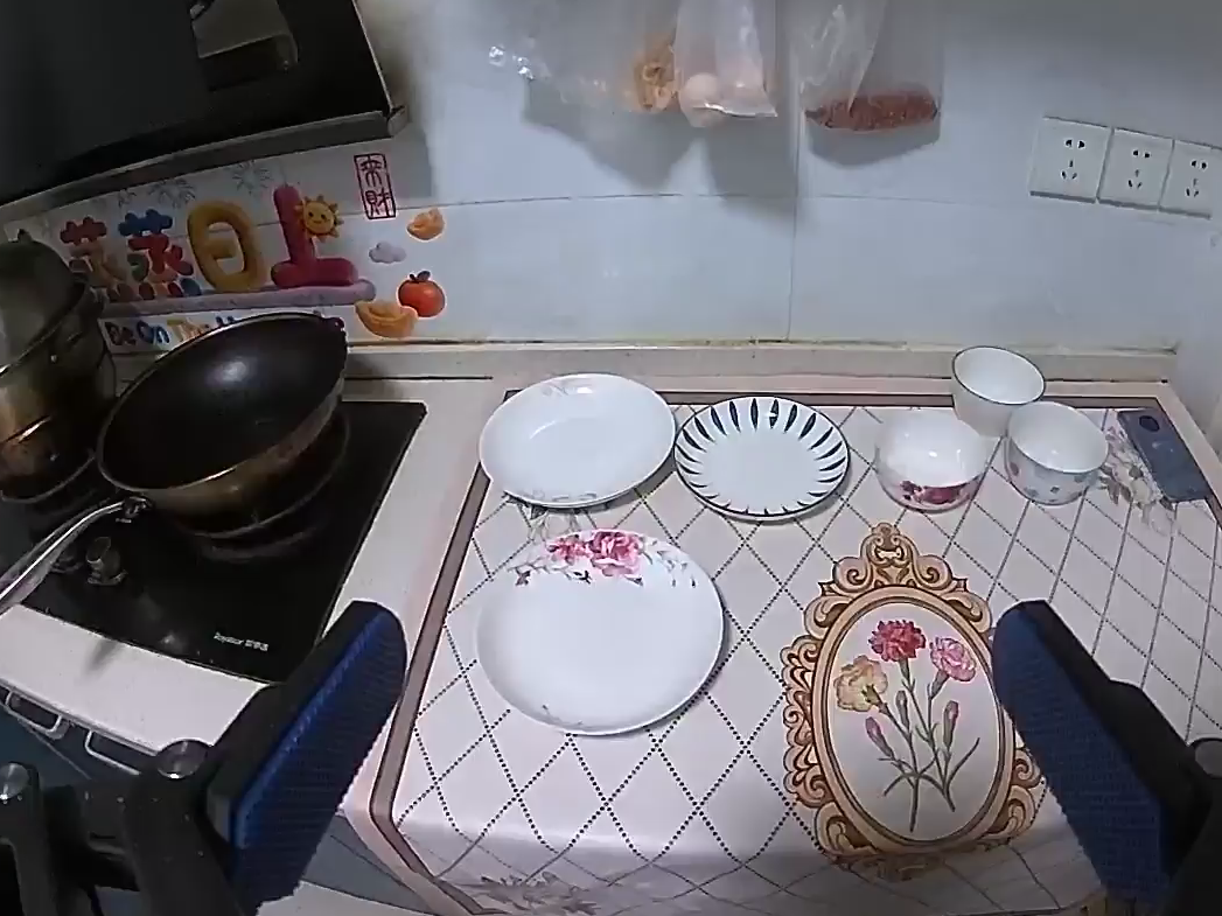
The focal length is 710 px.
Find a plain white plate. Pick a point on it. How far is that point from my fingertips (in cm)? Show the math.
Where the fingertips would meet: pixel (693, 583), depth ≈ 13.1 cm
Plain white plate: pixel (577, 438), depth ≈ 78.1 cm
Ahead = object depth - fingertip depth = 78.1 - 13.1 = 65.0 cm
Right of the fingertips ≈ -12.9 cm
Down from the fingertips ≈ 0.9 cm
Straight-line distance = sqrt(ahead^2 + right^2 + down^2) = sqrt(65.0^2 + (-12.9)^2 + 0.9^2) = 66.3 cm
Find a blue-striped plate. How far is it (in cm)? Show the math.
Location: (761, 455)
Edge pixels: (676, 460), (850, 460)
Apparent span = 850 - 676 = 174 px
Real span ≈ 18.2 cm
Distance = focal length * real span / apparent span = 710 * 18.2 / 174 = 74.3 cm
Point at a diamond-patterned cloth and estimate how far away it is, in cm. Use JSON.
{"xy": [1100, 561], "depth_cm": 61.0}
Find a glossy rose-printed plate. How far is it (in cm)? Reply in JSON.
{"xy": [600, 631], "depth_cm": 57.9}
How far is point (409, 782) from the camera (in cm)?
45.9
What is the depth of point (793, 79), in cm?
62.5
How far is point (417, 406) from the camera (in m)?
0.830
